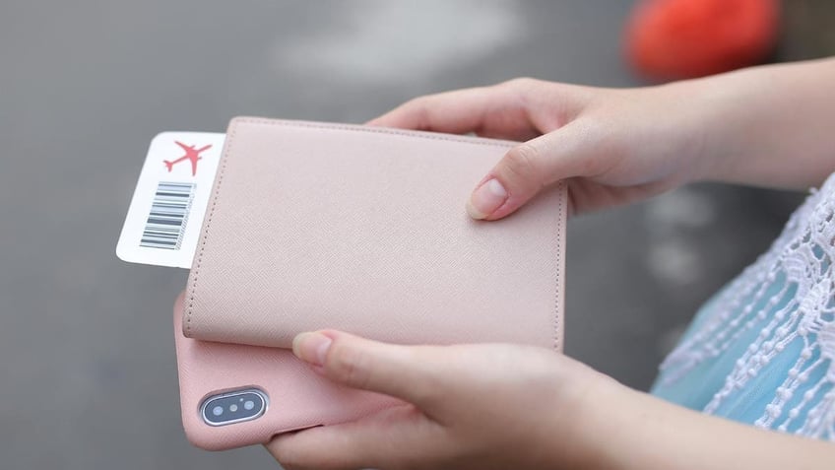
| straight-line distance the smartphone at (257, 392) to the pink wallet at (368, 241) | 7.1cm |
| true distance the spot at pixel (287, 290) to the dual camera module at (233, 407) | 4.9cm |
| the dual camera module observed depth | 41.5cm |
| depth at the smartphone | 41.8cm |
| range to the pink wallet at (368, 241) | 41.9cm |
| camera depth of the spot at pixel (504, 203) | 42.3cm |
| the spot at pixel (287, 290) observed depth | 41.1cm |
